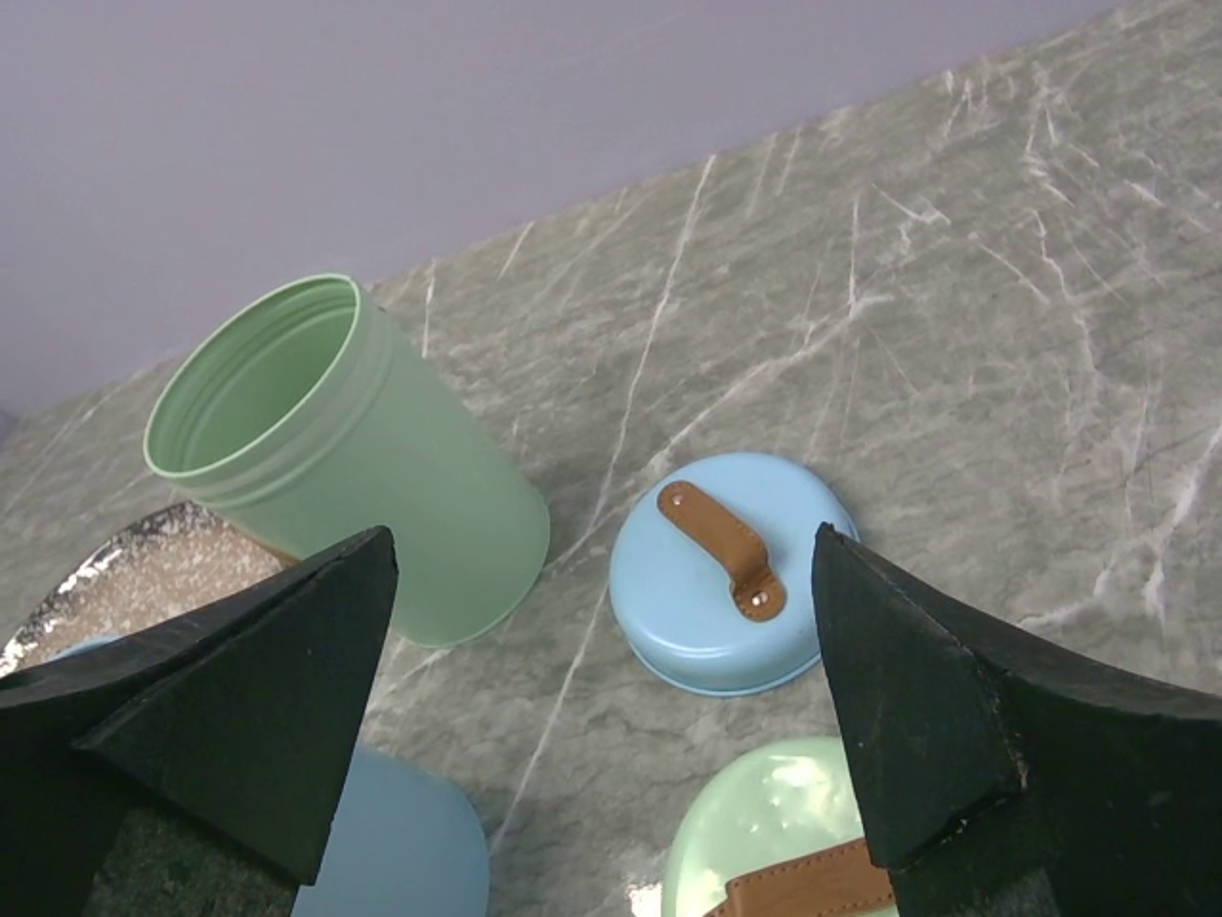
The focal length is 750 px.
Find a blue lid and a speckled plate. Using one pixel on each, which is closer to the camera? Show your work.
Blue lid: pixel (680, 619), depth ~ 30.4 cm
Speckled plate: pixel (180, 558), depth ~ 50.0 cm
Comparison: 30.4 < 50.0
Closer to the camera: blue lid
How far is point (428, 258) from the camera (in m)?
0.626
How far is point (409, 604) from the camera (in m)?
0.341
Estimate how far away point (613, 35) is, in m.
0.487
